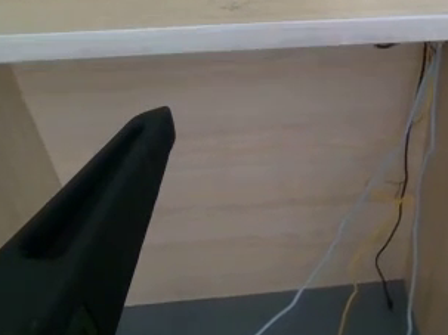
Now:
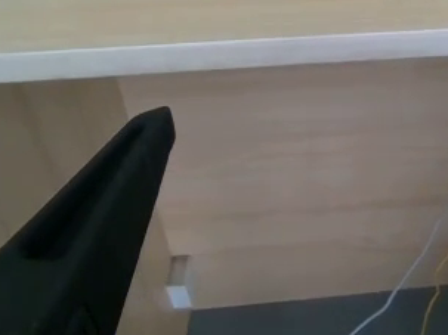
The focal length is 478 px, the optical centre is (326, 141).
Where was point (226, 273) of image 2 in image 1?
[149, 267]
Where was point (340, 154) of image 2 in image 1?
[247, 150]
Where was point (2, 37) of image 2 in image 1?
out of view
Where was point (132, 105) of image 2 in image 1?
[31, 99]
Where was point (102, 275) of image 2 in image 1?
on the gripper
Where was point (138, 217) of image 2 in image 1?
on the gripper
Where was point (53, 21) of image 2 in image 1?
out of view
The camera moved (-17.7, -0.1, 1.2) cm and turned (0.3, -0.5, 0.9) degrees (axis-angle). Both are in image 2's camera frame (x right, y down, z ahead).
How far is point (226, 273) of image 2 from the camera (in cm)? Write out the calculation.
Match in image 1: (149, 267)
Lens distortion: small
Without the rotation = (149, 267) rotated by (-0.3, 0.5, -0.9) degrees = (155, 272)
Parallax in x = 155 - 226 = -71 px
Pixels from centre = 155 - 326 = -171 px
Depth = (focal length * move right - pixels from centre * move ahead) / parallax = (478 * (-17.7) - (-171) * 1.2) / (-71) = (-8460.6 - (-205.2)) / (-71) = -8255.4 / (-71) = 116.3 cm
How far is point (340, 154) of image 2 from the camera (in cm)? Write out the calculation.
Match in image 1: (247, 150)
Lens distortion: small
Without the rotation = (247, 150) rotated by (-0.3, 0.5, -0.9) degrees = (251, 154)
Parallax in x = 251 - 340 = -89 px
Pixels from centre = 251 - 326 = -75 px
Depth = (focal length * move right - pixels from centre * move ahead) / parallax = (478 * (-17.7) - (-75) * 1.2) / (-89) = (-8460.6 - (-90)) / (-89) = -8370.6 / (-89) = 94.1 cm
